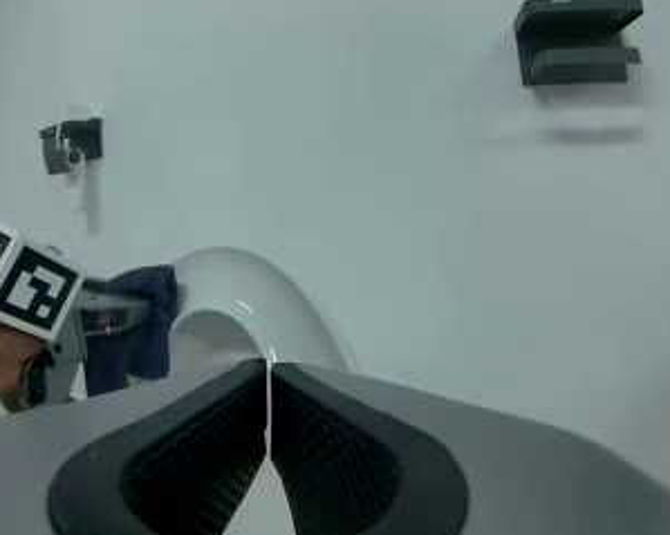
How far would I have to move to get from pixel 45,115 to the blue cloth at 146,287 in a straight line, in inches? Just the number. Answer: 39
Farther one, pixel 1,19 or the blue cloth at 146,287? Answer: pixel 1,19
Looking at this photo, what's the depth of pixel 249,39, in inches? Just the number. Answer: 21
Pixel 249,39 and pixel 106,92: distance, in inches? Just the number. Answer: 18
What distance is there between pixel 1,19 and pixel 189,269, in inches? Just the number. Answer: 66
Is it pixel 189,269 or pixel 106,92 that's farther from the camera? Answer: pixel 106,92
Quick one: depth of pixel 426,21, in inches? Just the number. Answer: 17
